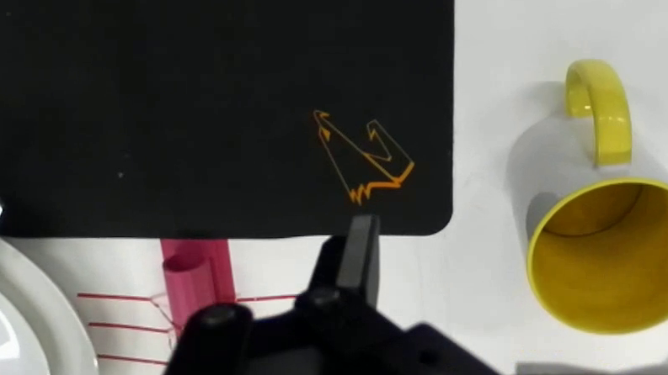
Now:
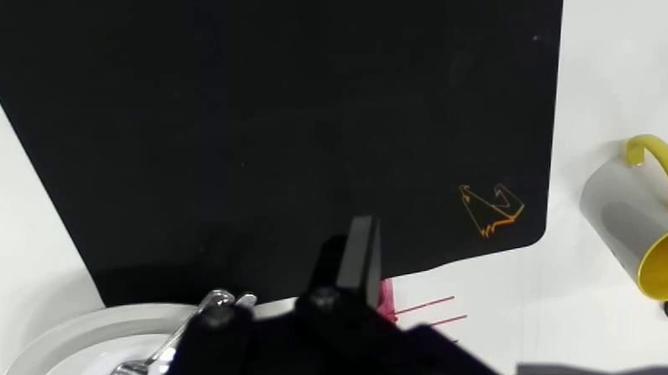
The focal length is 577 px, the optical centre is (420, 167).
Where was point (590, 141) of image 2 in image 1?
[515, 79]
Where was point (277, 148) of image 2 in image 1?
[55, 0]
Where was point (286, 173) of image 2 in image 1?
[69, 42]
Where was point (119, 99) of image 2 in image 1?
out of view
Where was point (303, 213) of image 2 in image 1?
[95, 108]
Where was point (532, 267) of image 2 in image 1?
[435, 274]
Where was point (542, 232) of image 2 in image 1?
[448, 217]
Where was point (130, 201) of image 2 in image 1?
out of view
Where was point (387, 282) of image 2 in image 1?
[222, 248]
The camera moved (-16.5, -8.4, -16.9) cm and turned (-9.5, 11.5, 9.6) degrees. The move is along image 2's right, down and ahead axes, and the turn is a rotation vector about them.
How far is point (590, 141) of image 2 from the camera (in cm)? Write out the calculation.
In image 1: (515, 79)
Lens distortion: small
Corrected for the turn = (515, 79) rotated by (9.5, -11.5, -9.6) degrees = (375, -26)
Disparity in x = 375 - 590 = -215 px
Pixels from centre = 375 - 420 = -45 px
Depth = (focal length × move right - pixels from centre × move ahead) / disparity = (577 × (-16.5) - (-45) × (-16.9)) / (-215) = (-9520.5 - 760.5) / (-215) = -10281 / (-215) = 47.8 cm
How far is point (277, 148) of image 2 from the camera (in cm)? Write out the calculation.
In image 1: (55, 0)
Lens distortion: small
Corrected for the turn = (55, 0) rotated by (9.5, -11.5, -9.6) degrees = (-206, -59)
Disparity in x = -206 - 277 = -483 px
Pixels from centre = -206 - 420 = -626 px
Depth = (focal length × move right - pixels from centre × move ahead) / disparity = (577 × (-16.5) - (-626) × (-16.9)) / (-483) = (-9520.5 - 10579.4) / (-483) = -20099.9 / (-483) = 41.6 cm
